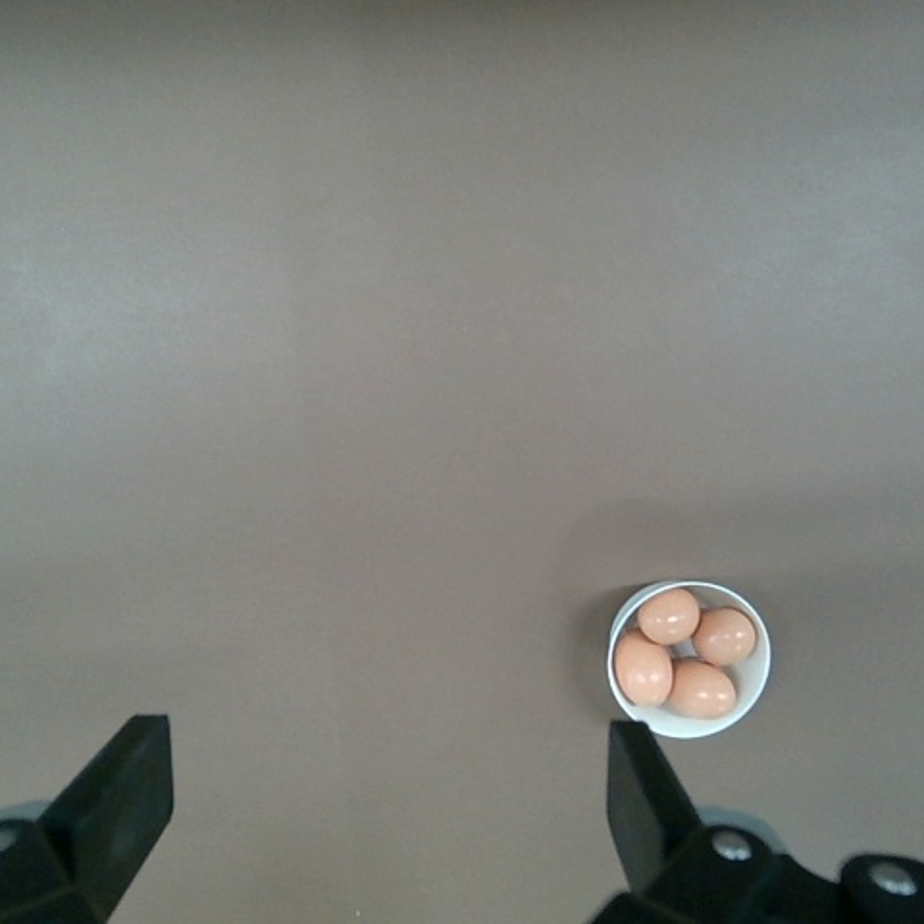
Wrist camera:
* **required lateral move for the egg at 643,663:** right
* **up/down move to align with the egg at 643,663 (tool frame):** down 5 inches
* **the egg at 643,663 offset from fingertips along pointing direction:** 14 inches
